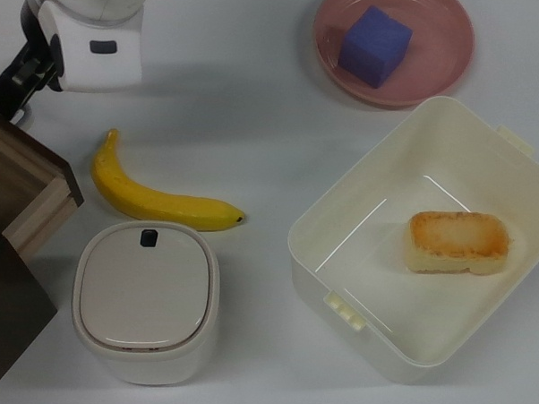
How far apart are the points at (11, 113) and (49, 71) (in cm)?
5.1
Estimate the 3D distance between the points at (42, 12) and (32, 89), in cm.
13.3
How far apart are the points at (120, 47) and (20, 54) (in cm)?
14.1
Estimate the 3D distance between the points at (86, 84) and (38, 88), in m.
0.135
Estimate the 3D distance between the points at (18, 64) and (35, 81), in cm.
2.1
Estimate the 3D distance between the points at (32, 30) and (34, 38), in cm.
0.7
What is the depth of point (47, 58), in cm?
68.8
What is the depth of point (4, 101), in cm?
71.1
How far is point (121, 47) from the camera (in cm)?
63.1
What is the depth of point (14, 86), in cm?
68.8
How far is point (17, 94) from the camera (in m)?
0.693
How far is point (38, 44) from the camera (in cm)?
67.3
